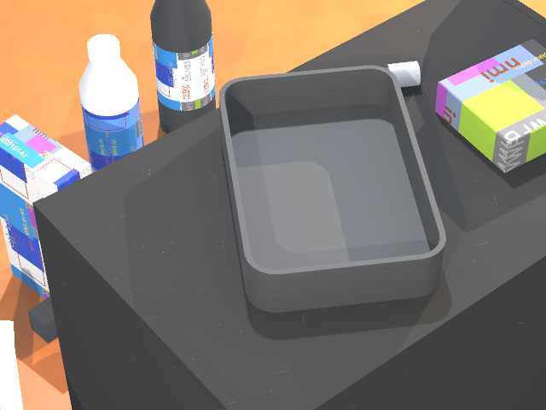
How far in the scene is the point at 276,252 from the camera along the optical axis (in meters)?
0.907

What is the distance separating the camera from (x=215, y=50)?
1509 mm

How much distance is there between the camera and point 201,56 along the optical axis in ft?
4.388

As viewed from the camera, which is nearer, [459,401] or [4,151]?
[459,401]

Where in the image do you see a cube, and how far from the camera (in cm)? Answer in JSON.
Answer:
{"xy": [43, 320], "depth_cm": 120.5}

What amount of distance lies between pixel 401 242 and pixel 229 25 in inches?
26.89

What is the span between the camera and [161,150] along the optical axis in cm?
98.2

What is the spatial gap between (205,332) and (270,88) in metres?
0.212

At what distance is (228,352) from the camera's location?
85.1cm

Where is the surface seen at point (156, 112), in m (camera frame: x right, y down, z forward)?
(-0.123, -0.098, 1.437)

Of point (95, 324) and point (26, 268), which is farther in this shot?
point (26, 268)

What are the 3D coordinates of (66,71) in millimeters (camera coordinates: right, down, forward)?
(-226, -146, 1486)

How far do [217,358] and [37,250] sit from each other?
1.317 feet

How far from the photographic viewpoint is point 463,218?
3.056ft

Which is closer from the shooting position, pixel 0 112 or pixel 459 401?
pixel 459 401

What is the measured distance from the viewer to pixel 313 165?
96.6cm

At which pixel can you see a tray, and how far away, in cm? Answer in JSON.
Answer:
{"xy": [328, 190], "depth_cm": 94.8}

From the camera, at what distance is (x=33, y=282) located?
1.252 meters

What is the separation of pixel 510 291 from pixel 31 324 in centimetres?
49.7
